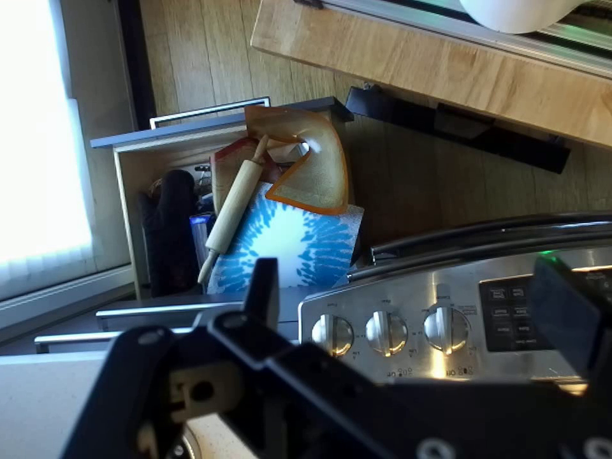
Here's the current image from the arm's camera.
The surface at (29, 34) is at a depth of 1002 mm.
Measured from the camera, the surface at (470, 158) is 1146 mm away.
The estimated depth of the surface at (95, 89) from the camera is 1193 mm.
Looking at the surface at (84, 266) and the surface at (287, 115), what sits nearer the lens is the surface at (287, 115).
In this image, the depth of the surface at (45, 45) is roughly 1040 mm.
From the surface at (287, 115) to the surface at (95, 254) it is 634 mm.
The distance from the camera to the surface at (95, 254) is 1140 mm.
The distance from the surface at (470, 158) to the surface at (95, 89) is 954 mm.
